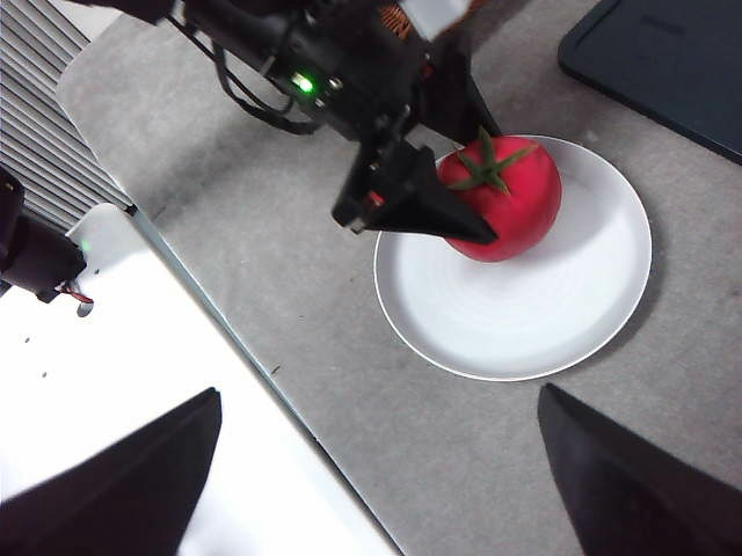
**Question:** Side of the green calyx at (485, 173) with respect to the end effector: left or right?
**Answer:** Right.

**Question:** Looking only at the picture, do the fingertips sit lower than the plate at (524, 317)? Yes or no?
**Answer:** Yes.

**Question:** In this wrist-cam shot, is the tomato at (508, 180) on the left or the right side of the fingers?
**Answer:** Right.

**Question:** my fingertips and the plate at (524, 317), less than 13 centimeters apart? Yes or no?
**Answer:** No.

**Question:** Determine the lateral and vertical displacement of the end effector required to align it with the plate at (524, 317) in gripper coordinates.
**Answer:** 9.6 centimeters to the right / 8.1 centimeters down.

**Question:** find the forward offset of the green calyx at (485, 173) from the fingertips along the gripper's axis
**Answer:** 21.0 centimeters.

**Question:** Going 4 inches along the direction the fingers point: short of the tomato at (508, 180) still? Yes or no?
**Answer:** Yes.

